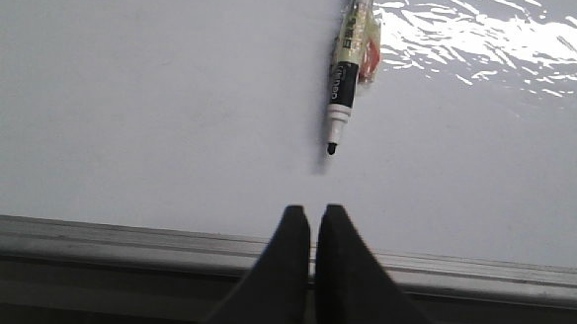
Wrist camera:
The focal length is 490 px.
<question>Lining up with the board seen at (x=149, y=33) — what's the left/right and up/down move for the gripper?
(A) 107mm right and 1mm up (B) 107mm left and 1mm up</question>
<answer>(B)</answer>
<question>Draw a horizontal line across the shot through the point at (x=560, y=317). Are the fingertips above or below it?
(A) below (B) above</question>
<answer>(B)</answer>
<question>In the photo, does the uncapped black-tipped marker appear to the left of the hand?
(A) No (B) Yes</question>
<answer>(A)</answer>
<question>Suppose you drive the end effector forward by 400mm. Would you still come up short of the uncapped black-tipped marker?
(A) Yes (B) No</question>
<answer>(B)</answer>
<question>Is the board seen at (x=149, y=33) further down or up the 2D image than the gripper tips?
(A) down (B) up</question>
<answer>(B)</answer>
